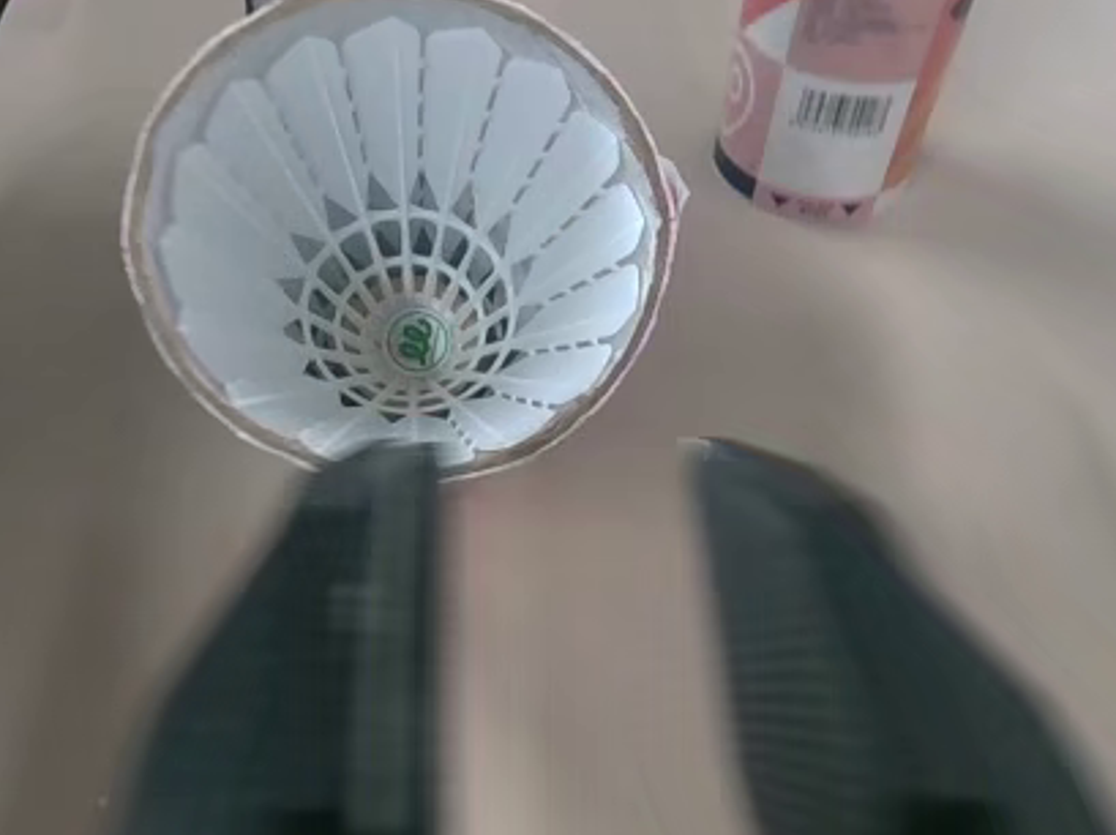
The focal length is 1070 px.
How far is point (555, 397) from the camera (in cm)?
17.6
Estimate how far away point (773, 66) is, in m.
0.32
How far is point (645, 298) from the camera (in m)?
0.17
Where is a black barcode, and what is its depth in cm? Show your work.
Pixel: (825, 113)
Edge pixels: (796, 109), (888, 119)
Size in the image = sqrt((888 - 796)^2 + (119 - 109)^2) = 93 px
Actual size: about 2.7 cm
Depth = focal length * actual size / size in the image = 1070 * 2.7 / 93 = 31.1 cm
